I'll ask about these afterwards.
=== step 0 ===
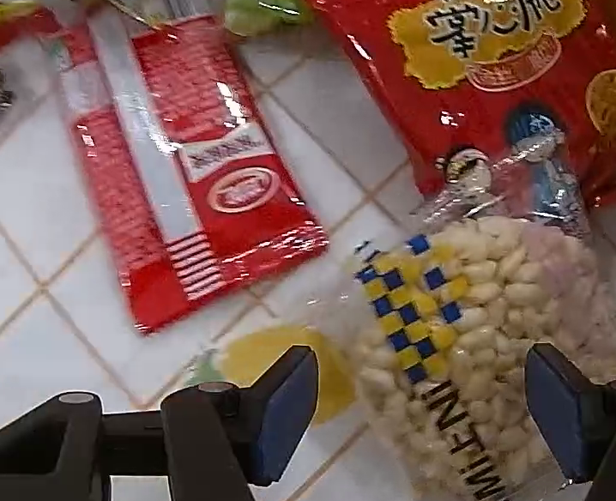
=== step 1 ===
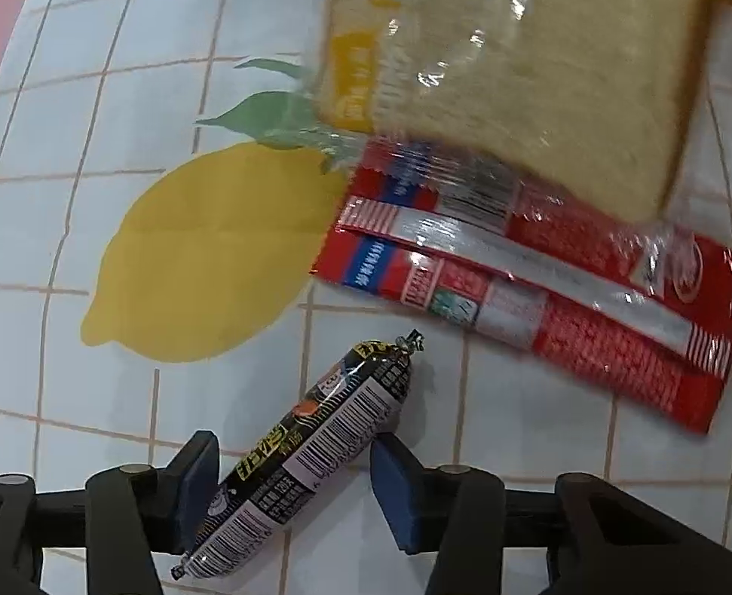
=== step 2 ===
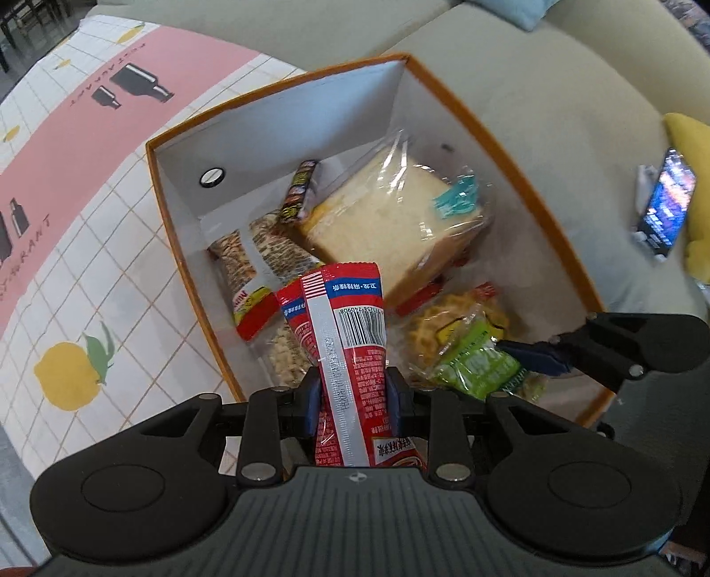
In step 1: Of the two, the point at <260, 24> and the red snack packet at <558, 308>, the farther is the point at <260, 24>.
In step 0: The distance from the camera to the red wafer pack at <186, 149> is 7.4 inches.
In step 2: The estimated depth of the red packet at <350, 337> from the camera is 5.7 inches.
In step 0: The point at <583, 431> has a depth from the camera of 3.8 inches.
